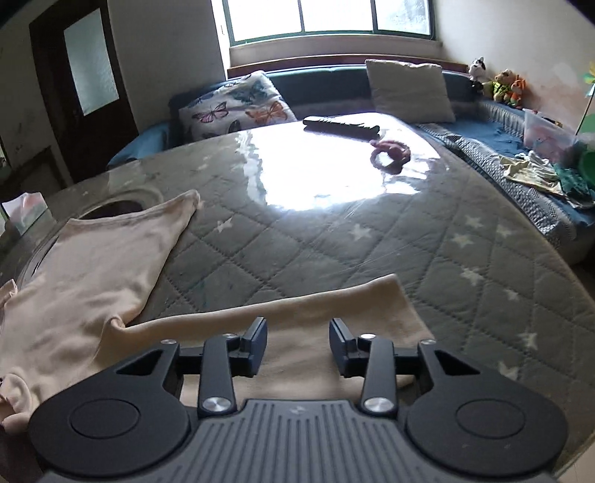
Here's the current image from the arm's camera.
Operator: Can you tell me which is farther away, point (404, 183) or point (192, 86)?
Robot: point (192, 86)
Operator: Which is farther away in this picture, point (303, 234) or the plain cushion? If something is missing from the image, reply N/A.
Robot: plain cushion
